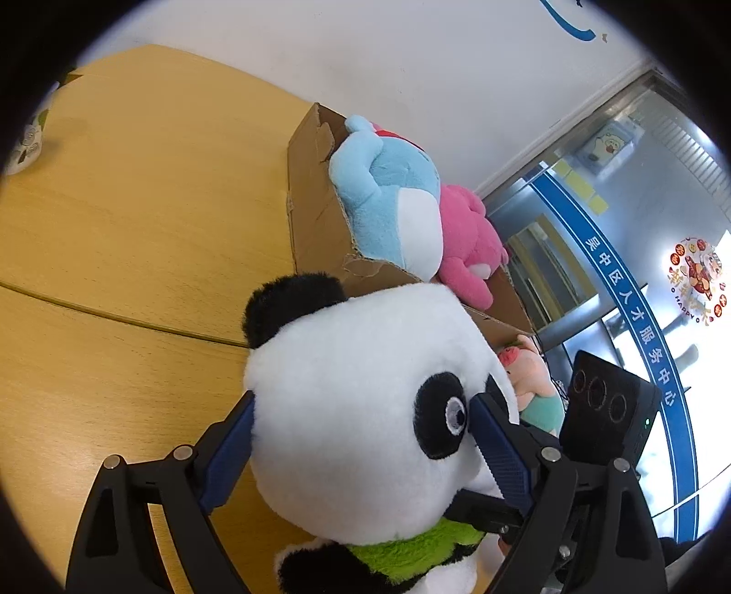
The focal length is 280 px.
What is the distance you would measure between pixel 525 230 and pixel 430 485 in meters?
1.15

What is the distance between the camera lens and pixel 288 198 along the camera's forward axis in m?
0.29

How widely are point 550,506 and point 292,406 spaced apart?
0.273ft

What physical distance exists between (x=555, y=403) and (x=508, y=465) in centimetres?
33.9

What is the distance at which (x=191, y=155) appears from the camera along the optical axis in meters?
0.22

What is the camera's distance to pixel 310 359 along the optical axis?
0.09 metres

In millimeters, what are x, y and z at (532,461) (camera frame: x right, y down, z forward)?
(47, 42, 63)

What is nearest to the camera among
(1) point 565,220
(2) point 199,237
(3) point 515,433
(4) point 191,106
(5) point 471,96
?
(3) point 515,433

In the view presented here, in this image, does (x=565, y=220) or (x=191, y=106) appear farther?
(x=565, y=220)

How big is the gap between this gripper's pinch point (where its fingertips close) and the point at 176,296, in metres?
0.14

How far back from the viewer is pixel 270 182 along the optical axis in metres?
0.29

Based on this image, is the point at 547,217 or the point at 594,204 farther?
the point at 547,217

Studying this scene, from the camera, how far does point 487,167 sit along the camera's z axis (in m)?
0.92

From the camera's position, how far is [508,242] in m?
1.03

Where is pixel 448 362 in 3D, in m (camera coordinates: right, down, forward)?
(0.030, 0.017, 0.102)

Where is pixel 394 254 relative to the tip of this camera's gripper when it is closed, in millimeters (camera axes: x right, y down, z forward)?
(19, -78, 66)

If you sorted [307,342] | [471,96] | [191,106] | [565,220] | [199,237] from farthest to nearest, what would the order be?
[565,220] → [471,96] → [191,106] → [199,237] → [307,342]

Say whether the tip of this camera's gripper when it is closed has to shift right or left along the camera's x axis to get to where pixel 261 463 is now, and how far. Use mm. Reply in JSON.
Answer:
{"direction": "left", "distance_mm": 40}

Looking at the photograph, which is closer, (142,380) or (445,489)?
(445,489)

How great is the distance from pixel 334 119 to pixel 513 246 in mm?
923

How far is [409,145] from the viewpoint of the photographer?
0.23 m

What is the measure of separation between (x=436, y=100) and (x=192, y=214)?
83.5 cm

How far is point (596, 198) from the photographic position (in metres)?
0.73

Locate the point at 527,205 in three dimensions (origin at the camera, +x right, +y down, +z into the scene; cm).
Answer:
(66.5, -46.3, 97.3)

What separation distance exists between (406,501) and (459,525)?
0.05 m

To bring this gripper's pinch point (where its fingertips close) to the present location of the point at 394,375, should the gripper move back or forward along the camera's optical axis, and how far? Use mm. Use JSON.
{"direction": "back", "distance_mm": 39}

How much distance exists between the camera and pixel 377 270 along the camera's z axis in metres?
0.17
